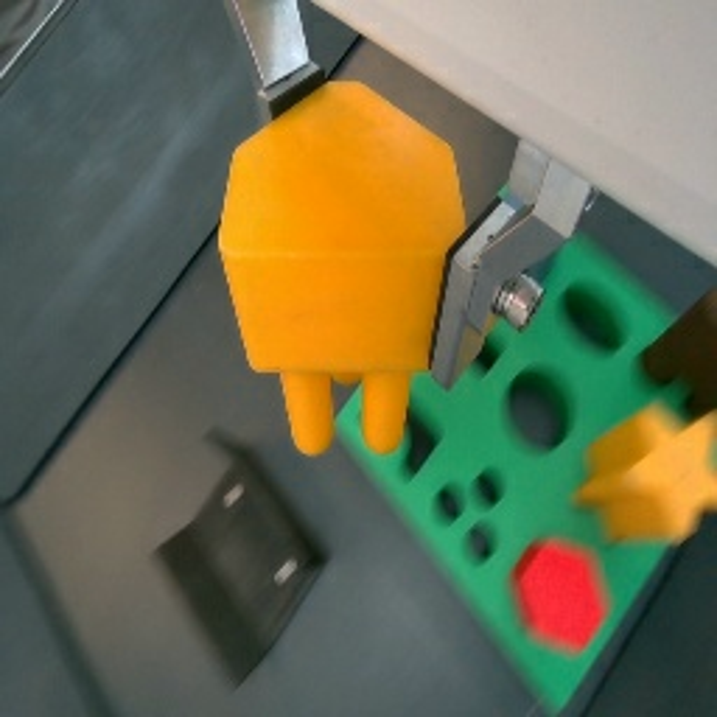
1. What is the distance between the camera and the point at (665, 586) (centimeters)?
Looks like 34.1 centimeters.
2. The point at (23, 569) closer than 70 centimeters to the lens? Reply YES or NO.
YES
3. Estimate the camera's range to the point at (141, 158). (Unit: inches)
Approximately 18.3 inches.
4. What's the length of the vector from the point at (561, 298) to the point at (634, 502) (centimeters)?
I get 17.1 centimeters.
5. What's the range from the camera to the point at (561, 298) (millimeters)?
Close to 400 millimeters.
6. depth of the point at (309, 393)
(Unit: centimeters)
It's about 16.8 centimeters away.
